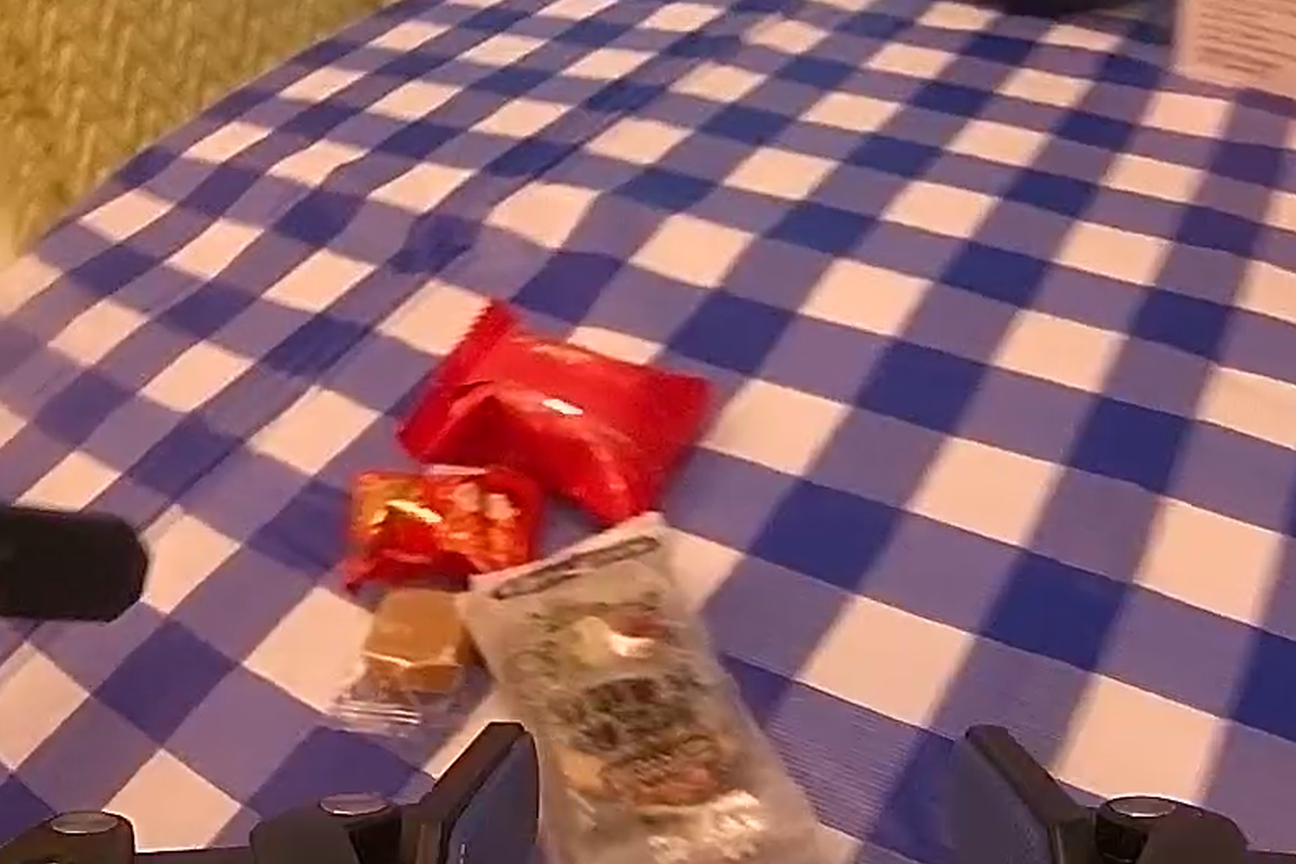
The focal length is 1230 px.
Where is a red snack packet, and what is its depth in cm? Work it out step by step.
Position in the image: (596, 429)
Edges: (435, 371), (678, 462)
Size in the image = sqrt((678 - 435)**2 + (462 - 371)**2) = 259 px
Physical size ~ 6.4 cm
Distance = focal length * physical size / size in the image = 1230 * 6.4 / 259 = 30.4 cm
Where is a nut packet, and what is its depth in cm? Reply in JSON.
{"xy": [668, 807], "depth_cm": 20.6}
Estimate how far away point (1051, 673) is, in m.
0.245
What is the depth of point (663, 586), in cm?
24.3
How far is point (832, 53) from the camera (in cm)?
47.6
